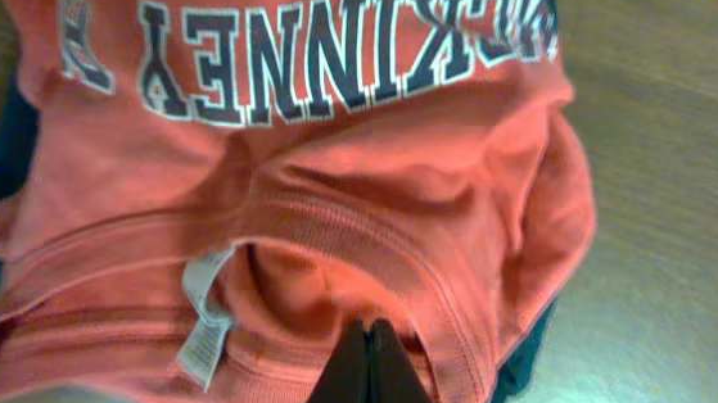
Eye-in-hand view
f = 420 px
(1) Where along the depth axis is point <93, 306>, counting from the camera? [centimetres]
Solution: About 16.7 cm
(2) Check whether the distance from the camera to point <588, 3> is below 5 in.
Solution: Nope
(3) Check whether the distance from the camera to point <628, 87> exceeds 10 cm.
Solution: Yep
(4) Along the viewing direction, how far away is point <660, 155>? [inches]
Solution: About 9.8 in
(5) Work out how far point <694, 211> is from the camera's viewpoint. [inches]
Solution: About 9.8 in
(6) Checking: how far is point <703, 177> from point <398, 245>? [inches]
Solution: About 8.9 in
